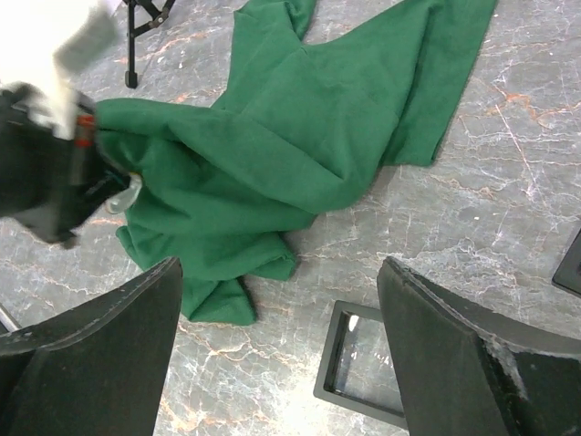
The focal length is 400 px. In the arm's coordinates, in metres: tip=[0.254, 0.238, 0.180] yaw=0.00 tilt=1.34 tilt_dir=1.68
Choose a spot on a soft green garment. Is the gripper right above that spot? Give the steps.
Soft green garment: pixel (335, 109)
Spot straight below the gripper: (378, 330)
Error right in the picture ~ -0.010 m
Error up in the picture ~ 0.179 m
Picture right, in the arm's axes = (cos(yaw), sin(yaw)) = (cos(0.00), sin(0.00)) = (1.000, 0.000)
Picture up, in the arm's axes = (-sin(yaw), cos(yaw)) = (0.000, 1.000)
Move = error right * picture right + error up * picture up = -0.010 * (1.000, 0.000) + 0.179 * (0.000, 1.000) = (-0.010, 0.179) m
Target = tip + move = (0.254, 0.238) + (-0.010, 0.179) = (0.244, 0.417) m
Length of the move = sqrt((-0.010)**2 + 0.179**2) = 0.179 m
Lined up (within 0.02 m)? 0.179 >= 0.02, so no
